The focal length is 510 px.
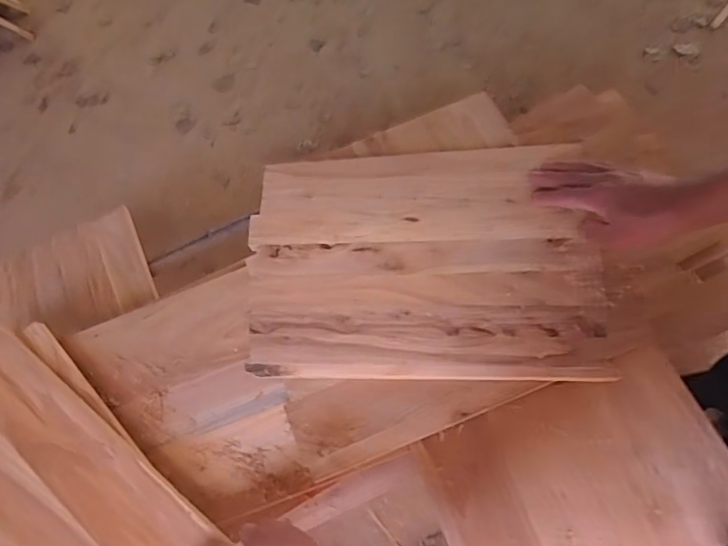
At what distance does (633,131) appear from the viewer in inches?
30.58

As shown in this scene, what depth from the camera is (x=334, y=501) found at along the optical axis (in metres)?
0.64

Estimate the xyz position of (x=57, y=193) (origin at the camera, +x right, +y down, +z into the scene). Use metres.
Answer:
(-0.929, -0.242, 1.468)

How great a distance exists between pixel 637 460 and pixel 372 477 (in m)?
0.29

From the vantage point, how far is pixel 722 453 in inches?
21.86

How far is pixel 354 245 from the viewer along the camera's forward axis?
2.113 feet

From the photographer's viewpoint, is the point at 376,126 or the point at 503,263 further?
the point at 376,126

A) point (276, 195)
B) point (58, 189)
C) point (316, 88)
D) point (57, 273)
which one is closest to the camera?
point (276, 195)

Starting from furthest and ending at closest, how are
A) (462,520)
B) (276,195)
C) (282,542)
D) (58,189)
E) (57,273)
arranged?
1. (58,189)
2. (57,273)
3. (276,195)
4. (462,520)
5. (282,542)

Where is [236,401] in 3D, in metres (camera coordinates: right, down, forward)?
(-0.158, 0.158, 0.617)

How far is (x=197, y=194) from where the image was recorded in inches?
60.08

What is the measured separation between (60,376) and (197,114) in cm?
119.1

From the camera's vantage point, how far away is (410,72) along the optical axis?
167.9cm

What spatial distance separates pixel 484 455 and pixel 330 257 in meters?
0.29

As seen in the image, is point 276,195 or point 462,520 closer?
point 462,520

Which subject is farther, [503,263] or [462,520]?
[503,263]

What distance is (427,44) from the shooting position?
169.4cm

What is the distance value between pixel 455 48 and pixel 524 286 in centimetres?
134.5

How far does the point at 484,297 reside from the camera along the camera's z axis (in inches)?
23.60

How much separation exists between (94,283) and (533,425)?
2.303 feet

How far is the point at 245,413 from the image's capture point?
610 millimetres

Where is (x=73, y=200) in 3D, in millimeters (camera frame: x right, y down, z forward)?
(-869, -218, 1456)

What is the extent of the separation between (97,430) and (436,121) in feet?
1.98
